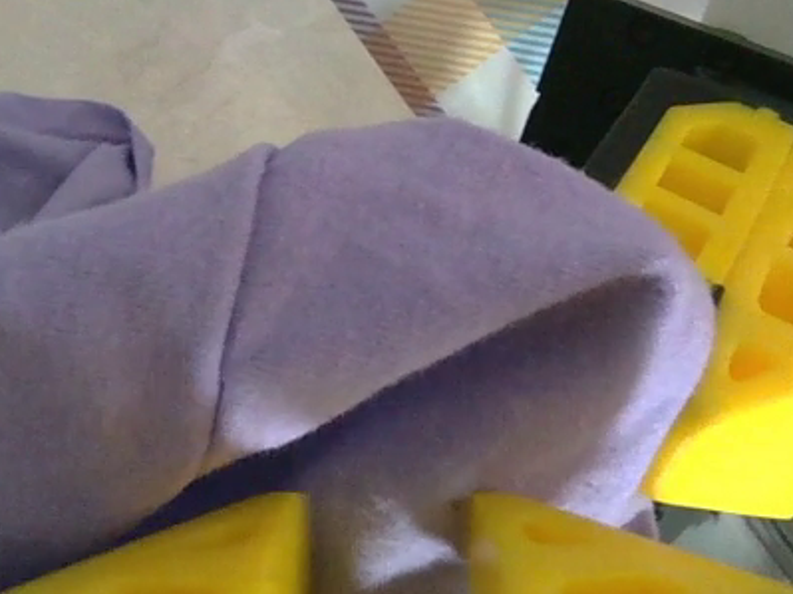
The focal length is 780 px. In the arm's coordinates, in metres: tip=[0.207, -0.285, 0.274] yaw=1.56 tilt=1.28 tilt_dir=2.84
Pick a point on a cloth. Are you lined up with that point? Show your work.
Cloth: at (388, 320)
Where the gripper would land if lowered vertically: below the image
Gap right in the image: about -0.023 m
Gap up in the image: about 0.008 m
Image right, in the arm's axes = (cos(yaw), sin(yaw)) = (cos(1.56), sin(1.56)) = (0.011, 1.000)
Image up, in the arm's axes = (-sin(yaw), cos(yaw)) = (-1.000, 0.011)
Move = gap right * image right + gap up * image up = -0.023 * (0.011, 1.000) + 0.008 * (-1.000, 0.011) = (-0.008, -0.023) m
Goal = tip + move = (0.207, -0.285) + (-0.008, -0.023) = (0.199, -0.308) m
Length of the move = sqrt((-0.008)^2 + (-0.023)^2) = 0.024 m
Lined up (within 0.02 m)? 0.024 >= 0.02, so no
